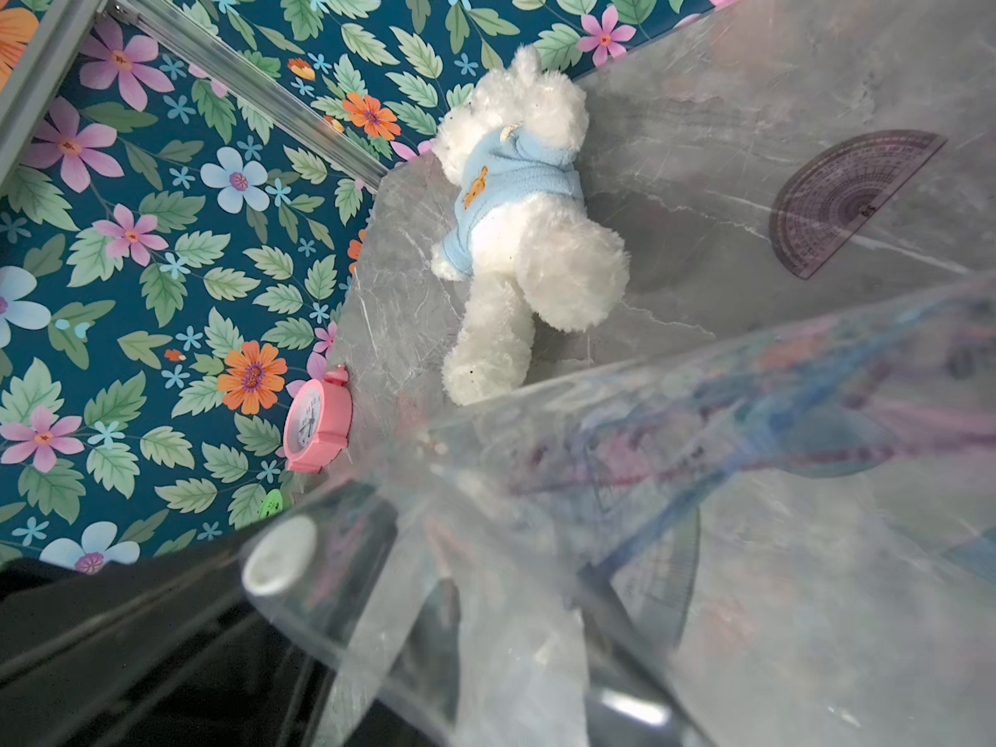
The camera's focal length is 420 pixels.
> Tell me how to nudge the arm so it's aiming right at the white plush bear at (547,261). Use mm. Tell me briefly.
Move the gripper 21 mm to the right and 22 mm up.
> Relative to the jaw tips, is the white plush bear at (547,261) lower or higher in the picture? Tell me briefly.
In the picture, the white plush bear at (547,261) appears higher than the jaw tips.
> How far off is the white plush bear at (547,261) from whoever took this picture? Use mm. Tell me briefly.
Somewhere near 256 mm.
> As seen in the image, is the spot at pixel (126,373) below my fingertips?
No.
